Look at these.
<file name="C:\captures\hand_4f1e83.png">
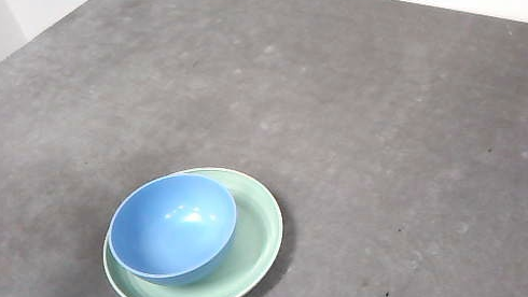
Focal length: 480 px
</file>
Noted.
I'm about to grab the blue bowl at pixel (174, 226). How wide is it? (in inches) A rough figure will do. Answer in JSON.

{"answer_in": 5}

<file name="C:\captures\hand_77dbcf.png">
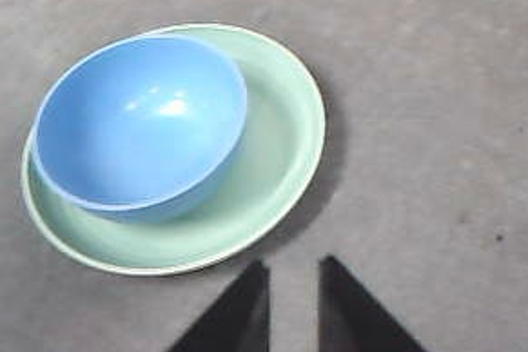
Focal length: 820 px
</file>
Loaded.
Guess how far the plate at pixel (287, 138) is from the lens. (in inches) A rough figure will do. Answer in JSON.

{"answer_in": 21}

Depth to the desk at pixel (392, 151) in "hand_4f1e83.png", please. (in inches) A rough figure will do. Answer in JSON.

{"answer_in": 24}

